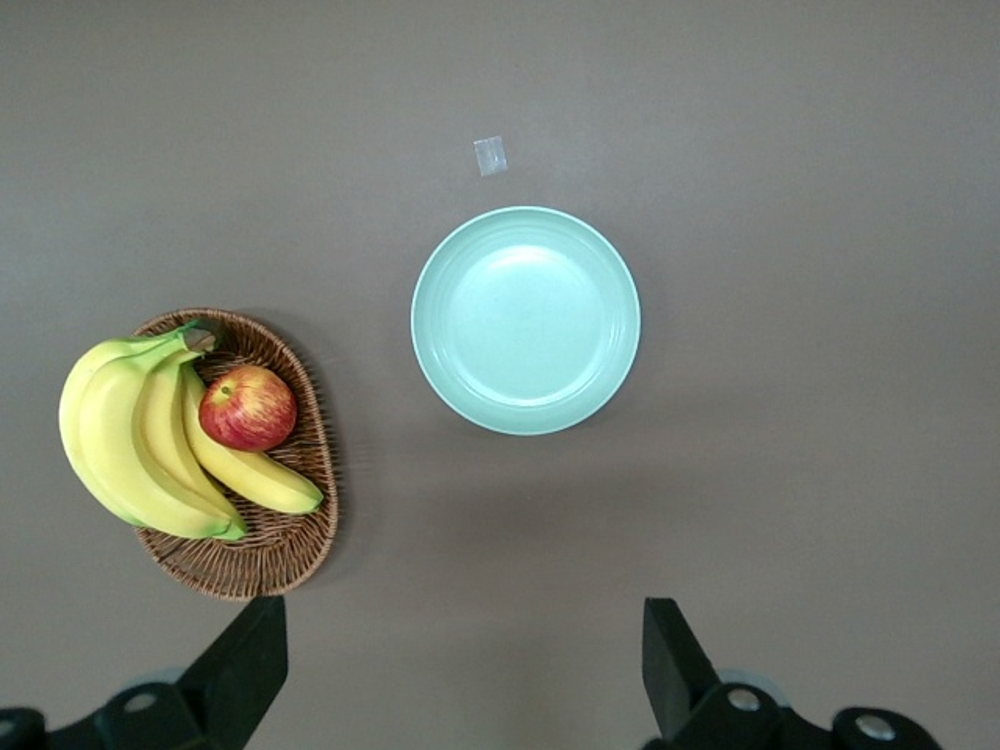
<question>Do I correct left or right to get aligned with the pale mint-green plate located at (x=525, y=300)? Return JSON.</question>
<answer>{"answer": "right"}</answer>
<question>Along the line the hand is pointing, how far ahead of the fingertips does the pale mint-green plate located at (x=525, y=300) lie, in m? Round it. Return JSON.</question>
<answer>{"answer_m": 0.38}</answer>
